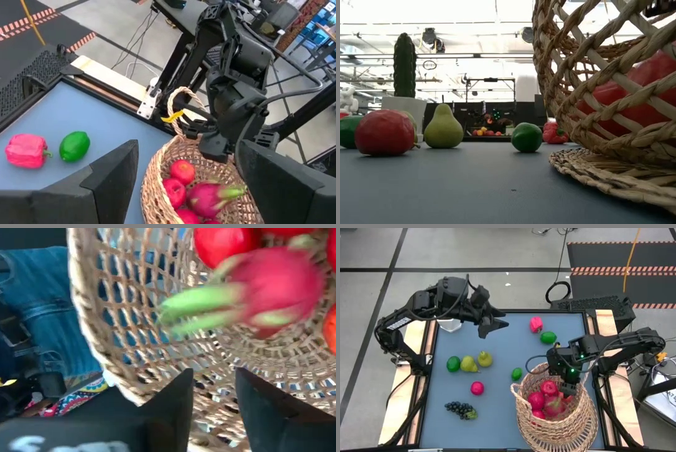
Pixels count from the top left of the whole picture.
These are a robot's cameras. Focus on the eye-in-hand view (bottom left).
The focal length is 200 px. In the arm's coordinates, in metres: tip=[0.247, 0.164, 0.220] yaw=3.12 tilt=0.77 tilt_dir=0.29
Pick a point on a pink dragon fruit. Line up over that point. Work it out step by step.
Pink dragon fruit: pixel (268, 287)
Going straight down, the gripper lands at: (286, 317)
Gap right in the image ~ -0.019 m
Gap up in the image ~ 0.022 m
Image right, in the arm's axes = (cos(yaw), sin(yaw)) = (cos(3.12), sin(3.12)) = (-1.000, 0.022)
Image up, in the arm's axes = (-sin(yaw), cos(yaw)) = (-0.022, -1.000)
Move = gap right * image right + gap up * image up = -0.019 * (-1.000, 0.022) + 0.022 * (-0.022, -1.000) = (0.019, -0.022) m
Goal = tip + move = (0.247, 0.164) + (0.019, -0.022) = (0.266, 0.142) m
Distance to move = sqrt(0.019**2 + (-0.022)**2) = 0.029 m
Lined up before moving (within 0.02 m)? 0.029 >= 0.02, so no
